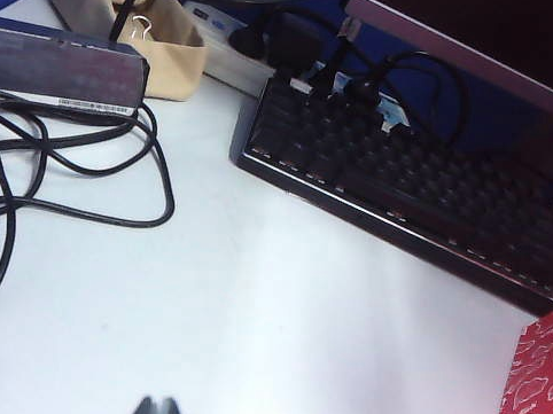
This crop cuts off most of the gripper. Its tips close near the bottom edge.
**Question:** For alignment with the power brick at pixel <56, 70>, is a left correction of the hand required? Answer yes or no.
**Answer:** Yes

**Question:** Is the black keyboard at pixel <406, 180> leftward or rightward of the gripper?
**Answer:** Right

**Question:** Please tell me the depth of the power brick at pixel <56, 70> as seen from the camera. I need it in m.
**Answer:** 0.339 m

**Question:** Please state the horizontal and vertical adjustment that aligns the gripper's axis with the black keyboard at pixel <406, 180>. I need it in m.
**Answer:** 0.171 m right, then 0.119 m down

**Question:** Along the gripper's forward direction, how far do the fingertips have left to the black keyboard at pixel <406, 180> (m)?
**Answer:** 0.326 m

